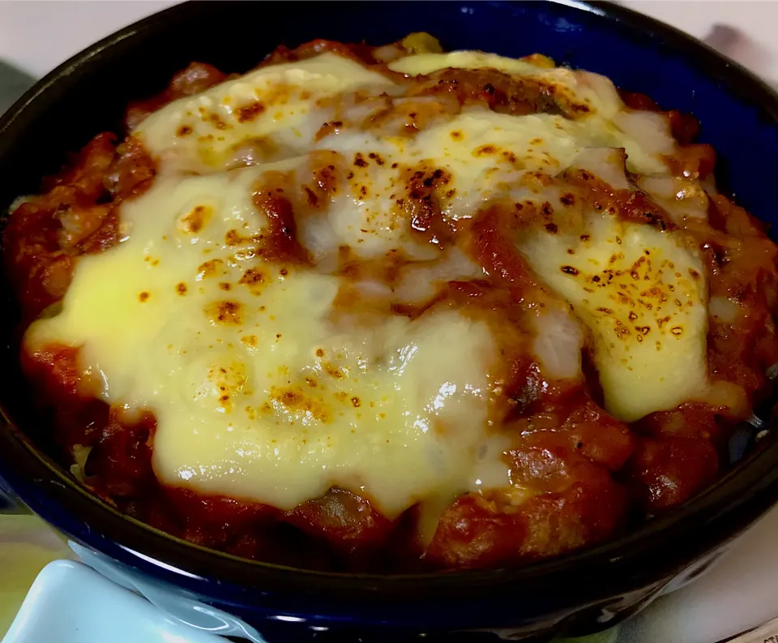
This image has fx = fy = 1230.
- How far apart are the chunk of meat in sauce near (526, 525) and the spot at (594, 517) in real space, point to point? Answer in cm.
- about 1.2 centimeters
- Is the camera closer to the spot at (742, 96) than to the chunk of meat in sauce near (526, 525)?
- nope
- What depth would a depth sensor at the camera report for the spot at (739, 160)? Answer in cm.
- about 29.5 centimeters
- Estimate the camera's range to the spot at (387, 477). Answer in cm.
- about 22.0 centimeters
